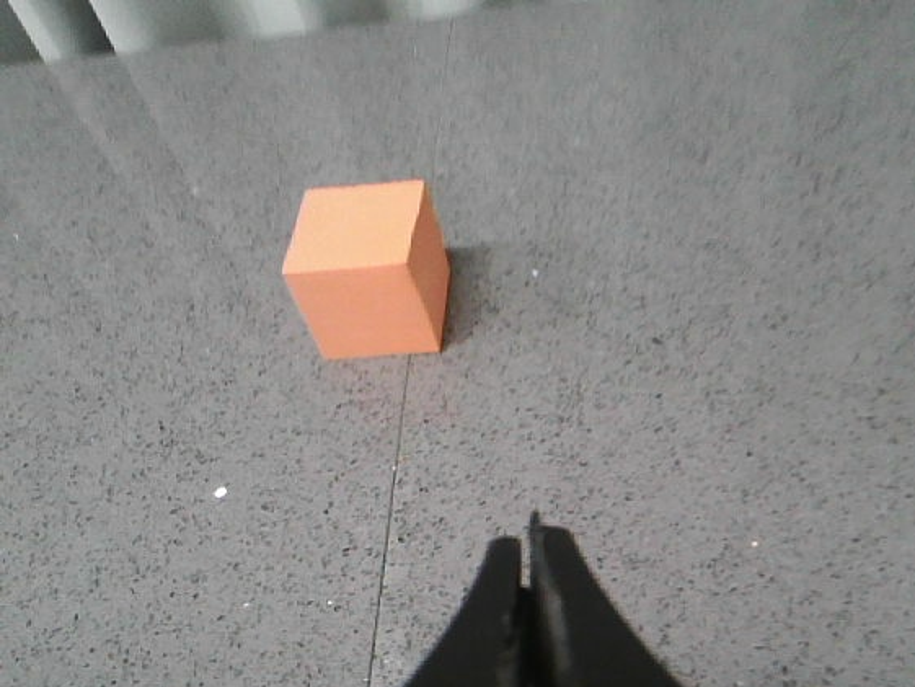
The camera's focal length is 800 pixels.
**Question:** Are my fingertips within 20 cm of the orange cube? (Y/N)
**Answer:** N

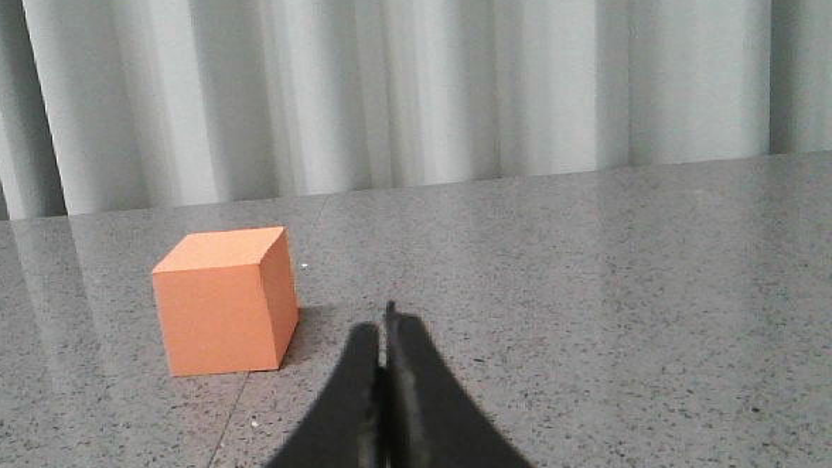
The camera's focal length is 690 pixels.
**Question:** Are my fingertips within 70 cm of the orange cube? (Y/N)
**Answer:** Y

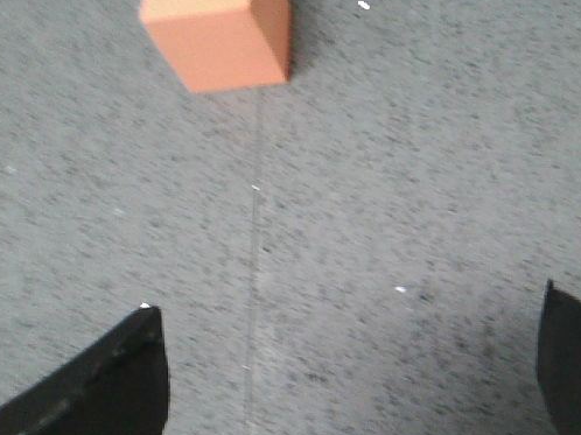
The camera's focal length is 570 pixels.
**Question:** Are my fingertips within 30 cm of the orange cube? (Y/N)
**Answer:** Y

